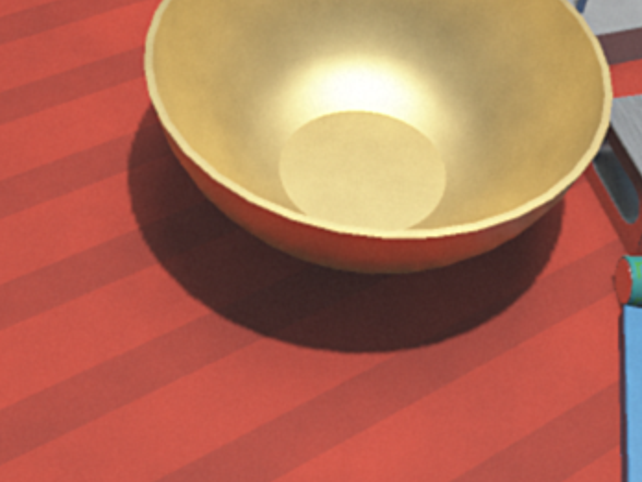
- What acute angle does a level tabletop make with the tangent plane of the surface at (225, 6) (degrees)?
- 70°
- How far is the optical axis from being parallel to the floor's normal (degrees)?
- 38°
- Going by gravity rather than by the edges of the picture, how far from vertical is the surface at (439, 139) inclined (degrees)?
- 75°
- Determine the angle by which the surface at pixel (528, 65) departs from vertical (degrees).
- 29°
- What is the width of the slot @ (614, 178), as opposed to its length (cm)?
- 2.0 cm
